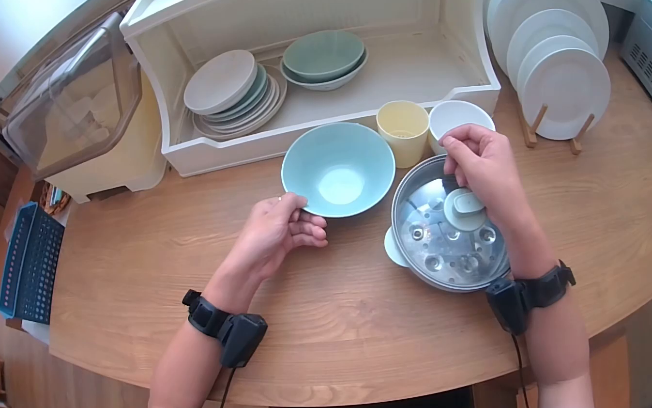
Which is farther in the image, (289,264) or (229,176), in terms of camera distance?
(229,176)

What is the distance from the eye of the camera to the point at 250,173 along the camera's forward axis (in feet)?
1.60

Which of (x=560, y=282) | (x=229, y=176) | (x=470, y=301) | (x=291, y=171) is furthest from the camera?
(x=229, y=176)

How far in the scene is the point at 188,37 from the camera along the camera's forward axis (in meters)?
0.50

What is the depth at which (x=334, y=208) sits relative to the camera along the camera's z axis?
0.40 m

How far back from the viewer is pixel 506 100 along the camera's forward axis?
17.81 inches

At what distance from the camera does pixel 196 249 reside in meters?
0.43

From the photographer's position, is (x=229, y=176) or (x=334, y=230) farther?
(x=229, y=176)

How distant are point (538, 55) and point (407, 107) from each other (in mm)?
255

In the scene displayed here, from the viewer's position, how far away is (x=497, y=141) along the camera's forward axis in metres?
0.28

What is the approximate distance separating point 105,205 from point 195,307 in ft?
1.33

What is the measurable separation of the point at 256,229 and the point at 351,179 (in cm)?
15.7

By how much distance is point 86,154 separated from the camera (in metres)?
0.38

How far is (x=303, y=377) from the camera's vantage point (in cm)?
32.9

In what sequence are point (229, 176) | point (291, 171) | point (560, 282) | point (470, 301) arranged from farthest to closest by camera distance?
point (229, 176) → point (291, 171) → point (470, 301) → point (560, 282)

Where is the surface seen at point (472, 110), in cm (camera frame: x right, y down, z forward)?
(21.8, -13.7, 39.3)

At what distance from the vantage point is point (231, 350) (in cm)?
28.9

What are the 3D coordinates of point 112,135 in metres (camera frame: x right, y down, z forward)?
(-0.337, -0.105, 0.376)

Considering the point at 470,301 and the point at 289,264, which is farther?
the point at 289,264

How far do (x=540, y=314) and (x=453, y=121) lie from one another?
28.5cm

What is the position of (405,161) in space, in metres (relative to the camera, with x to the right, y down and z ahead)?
(0.115, -0.061, 0.419)

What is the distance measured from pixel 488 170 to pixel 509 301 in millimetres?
139

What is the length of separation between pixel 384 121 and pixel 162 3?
421 mm
